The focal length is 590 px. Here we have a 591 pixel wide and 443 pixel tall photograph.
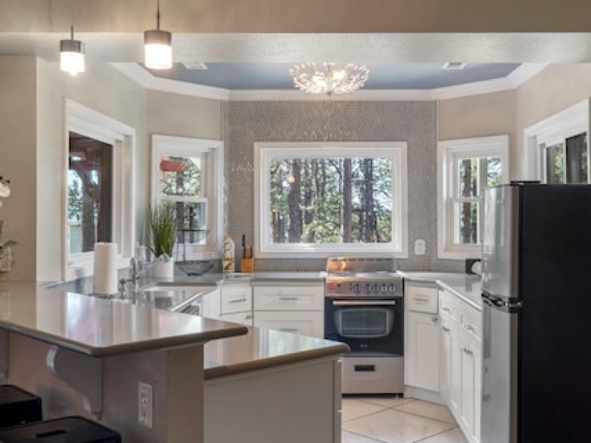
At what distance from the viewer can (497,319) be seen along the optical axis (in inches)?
98.3

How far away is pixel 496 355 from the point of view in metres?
2.51

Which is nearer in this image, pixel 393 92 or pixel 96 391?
pixel 96 391

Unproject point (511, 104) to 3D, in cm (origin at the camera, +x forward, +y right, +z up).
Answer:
(462, 172, 93)

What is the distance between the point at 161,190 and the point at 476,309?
2776 millimetres

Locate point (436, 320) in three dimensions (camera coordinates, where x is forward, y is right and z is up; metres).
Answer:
(4.37, 1.06, -0.75)

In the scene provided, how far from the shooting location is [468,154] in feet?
16.2

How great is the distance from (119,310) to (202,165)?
11.3 ft

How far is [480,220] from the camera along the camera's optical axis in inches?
188

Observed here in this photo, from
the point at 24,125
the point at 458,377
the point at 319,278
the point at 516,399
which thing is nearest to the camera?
the point at 516,399

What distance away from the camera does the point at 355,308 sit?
4.57 meters

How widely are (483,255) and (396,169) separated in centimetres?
244

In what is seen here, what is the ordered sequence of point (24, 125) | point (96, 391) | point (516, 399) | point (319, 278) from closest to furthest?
1. point (96, 391)
2. point (516, 399)
3. point (24, 125)
4. point (319, 278)

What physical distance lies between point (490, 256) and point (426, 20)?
108 centimetres

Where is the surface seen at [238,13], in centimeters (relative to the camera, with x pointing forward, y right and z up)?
(255, -24, 88)

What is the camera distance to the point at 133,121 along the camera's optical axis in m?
4.48

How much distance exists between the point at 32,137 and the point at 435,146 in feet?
10.7

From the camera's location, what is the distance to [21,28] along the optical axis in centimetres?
262

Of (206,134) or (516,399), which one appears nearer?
(516,399)

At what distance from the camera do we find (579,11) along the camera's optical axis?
2.45 meters

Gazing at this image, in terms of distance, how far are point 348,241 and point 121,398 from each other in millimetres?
3697

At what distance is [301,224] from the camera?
536 cm

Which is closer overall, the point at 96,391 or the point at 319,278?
the point at 96,391
